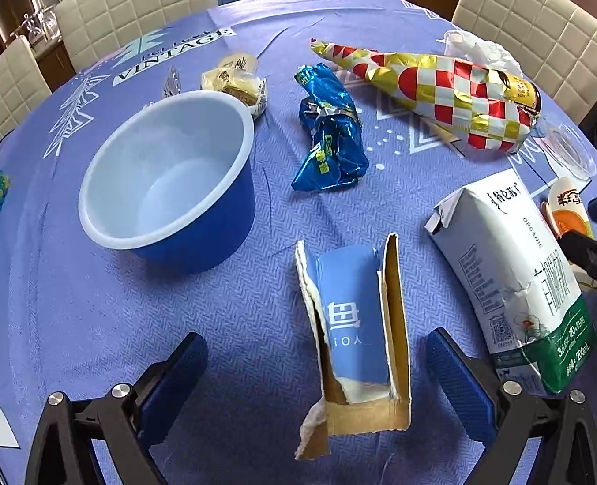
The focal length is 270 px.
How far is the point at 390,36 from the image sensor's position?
24.7 cm

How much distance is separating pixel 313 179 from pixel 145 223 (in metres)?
0.097

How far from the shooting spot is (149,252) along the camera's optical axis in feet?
0.296

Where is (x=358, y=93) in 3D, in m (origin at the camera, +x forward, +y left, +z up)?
(0.188, -0.045, 0.119)

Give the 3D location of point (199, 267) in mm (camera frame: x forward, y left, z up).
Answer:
(125, 48, -12)

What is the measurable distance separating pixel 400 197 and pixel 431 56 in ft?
0.352

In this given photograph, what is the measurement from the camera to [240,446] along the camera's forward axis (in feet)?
0.307

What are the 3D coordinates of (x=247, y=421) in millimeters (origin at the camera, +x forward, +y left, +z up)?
(99, 24, -78)

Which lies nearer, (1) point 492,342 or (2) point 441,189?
(1) point 492,342

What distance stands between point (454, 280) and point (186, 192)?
15.7 cm

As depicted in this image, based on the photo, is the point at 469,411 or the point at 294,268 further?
the point at 294,268

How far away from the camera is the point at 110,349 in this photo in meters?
0.113

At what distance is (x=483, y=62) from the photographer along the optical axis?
19.1 centimetres

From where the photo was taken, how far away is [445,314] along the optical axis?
0.374ft

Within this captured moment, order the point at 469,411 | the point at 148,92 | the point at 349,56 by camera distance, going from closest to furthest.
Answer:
the point at 469,411 → the point at 349,56 → the point at 148,92

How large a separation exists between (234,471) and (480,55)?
1.272ft

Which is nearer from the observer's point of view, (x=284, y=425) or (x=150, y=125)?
(x=284, y=425)

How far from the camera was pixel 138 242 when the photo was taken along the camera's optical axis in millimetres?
81

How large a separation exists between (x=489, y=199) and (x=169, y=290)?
157 millimetres

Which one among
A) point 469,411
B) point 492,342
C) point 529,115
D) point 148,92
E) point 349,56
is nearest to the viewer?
point 469,411

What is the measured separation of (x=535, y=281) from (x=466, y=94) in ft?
0.419

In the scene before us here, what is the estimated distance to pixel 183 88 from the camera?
0.686 ft

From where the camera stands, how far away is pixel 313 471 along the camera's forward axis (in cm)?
8.7
